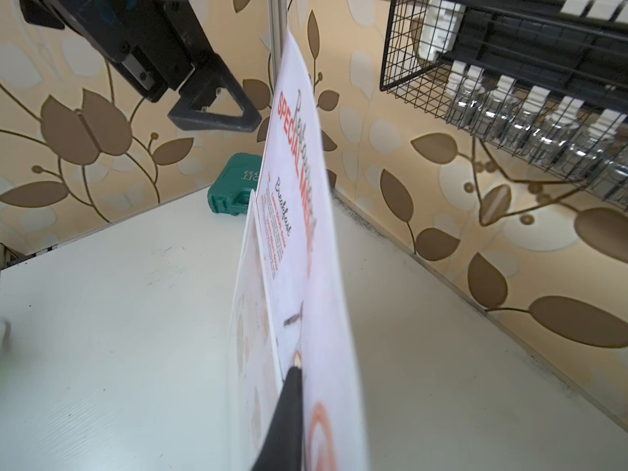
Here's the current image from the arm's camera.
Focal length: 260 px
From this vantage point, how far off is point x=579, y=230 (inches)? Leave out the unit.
14.3
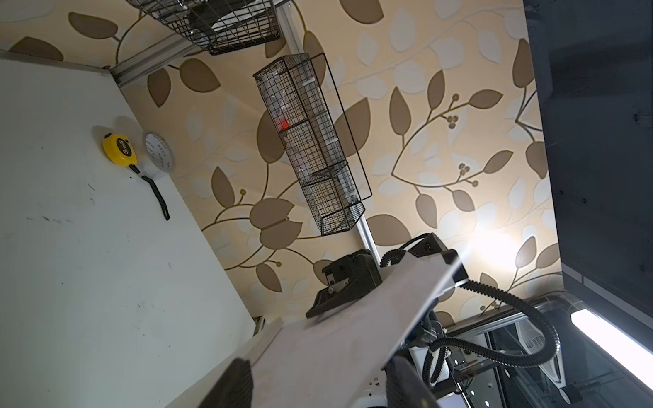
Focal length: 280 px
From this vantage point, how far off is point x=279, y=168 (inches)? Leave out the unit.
30.3
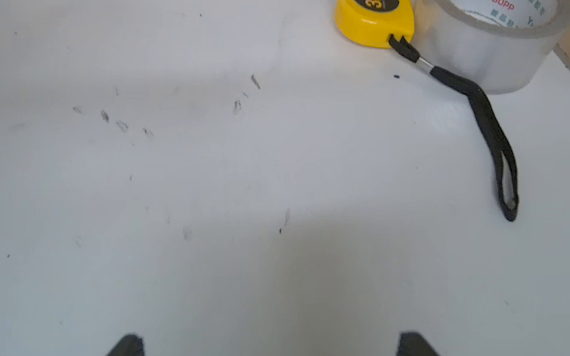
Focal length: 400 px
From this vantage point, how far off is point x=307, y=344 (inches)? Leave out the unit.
7.3
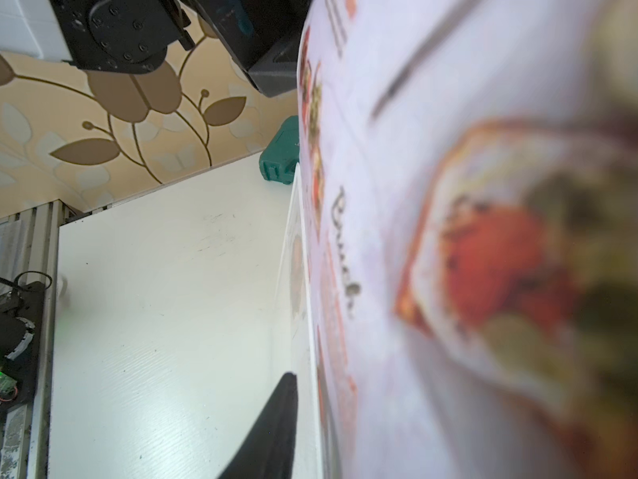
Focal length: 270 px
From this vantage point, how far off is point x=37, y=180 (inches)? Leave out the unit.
23.5
